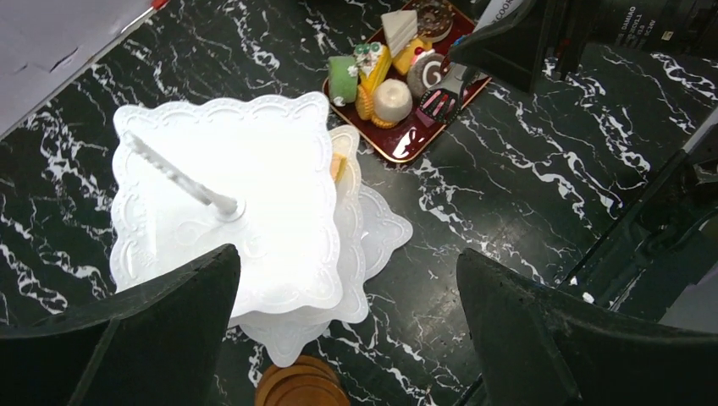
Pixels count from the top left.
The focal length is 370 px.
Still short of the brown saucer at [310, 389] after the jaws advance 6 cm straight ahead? Nope
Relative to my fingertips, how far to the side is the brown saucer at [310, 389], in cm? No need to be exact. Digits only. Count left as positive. 5
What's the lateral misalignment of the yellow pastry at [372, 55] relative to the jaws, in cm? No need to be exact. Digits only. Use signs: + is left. -3
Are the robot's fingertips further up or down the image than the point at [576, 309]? Up
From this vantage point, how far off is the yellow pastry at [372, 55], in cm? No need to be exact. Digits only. 49
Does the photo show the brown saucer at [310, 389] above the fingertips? Nope
